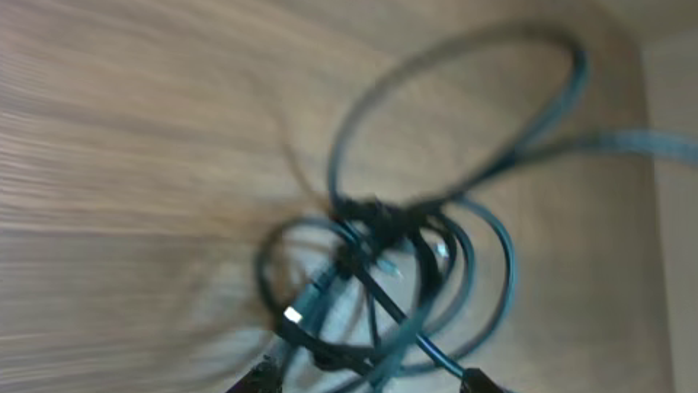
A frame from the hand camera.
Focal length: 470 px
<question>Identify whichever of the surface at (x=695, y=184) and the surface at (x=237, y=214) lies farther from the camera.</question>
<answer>the surface at (x=695, y=184)</answer>
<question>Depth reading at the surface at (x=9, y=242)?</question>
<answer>0.207 meters</answer>
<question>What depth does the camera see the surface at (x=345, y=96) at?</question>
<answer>0.345 meters</answer>
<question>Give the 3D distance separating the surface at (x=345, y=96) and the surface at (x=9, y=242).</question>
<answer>0.218 meters</answer>
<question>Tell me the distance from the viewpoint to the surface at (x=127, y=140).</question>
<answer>0.245 meters</answer>
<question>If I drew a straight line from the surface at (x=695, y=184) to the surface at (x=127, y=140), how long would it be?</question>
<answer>0.848 meters</answer>
